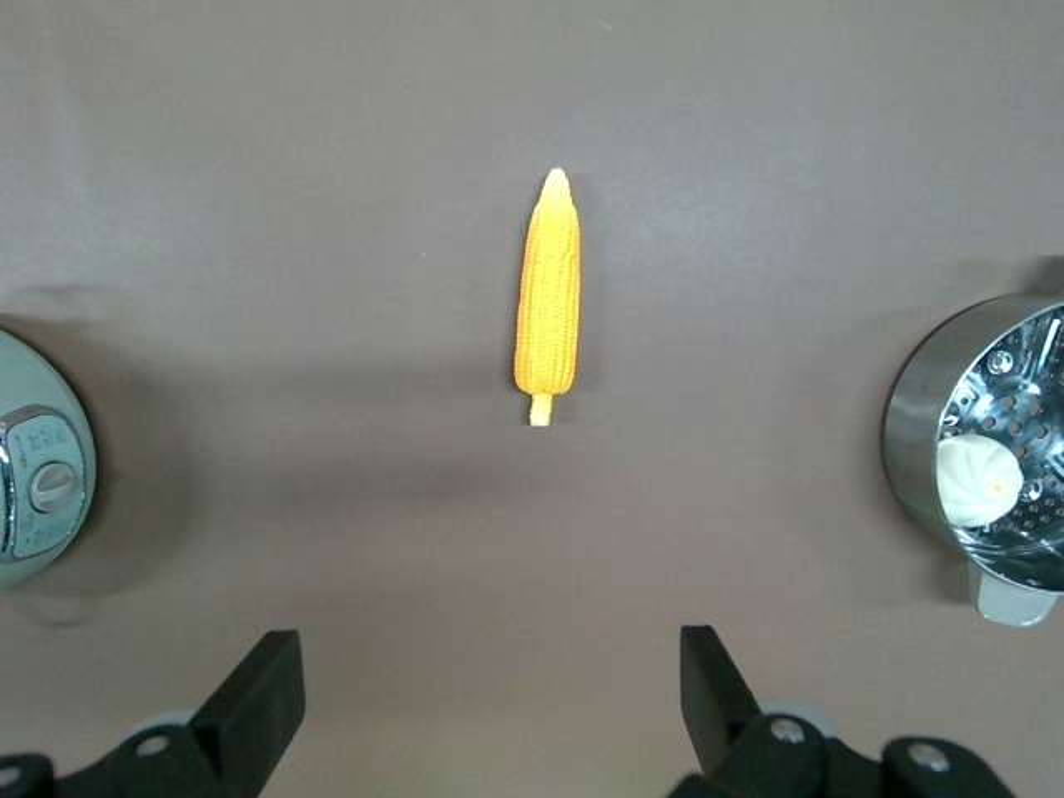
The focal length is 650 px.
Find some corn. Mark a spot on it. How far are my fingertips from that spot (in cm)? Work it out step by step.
Where the fingertips would meet: at (493, 635), depth ≈ 16.4 cm
Corn: at (549, 311), depth ≈ 50.7 cm
Forward = object depth - fingertip depth = 50.7 - 16.4 = 34.3 cm
Right of the fingertips ≈ 2.1 cm
Down from the fingertips ≈ -13.0 cm
Straight-line distance = sqrt(forward^2 + right^2 + down^2) = sqrt(34.3^2 + 2.1^2 + (-13.0)^2) = 36.7 cm
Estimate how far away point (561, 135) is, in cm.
52.5
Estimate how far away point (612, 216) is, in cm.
53.6
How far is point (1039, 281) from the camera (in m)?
0.53
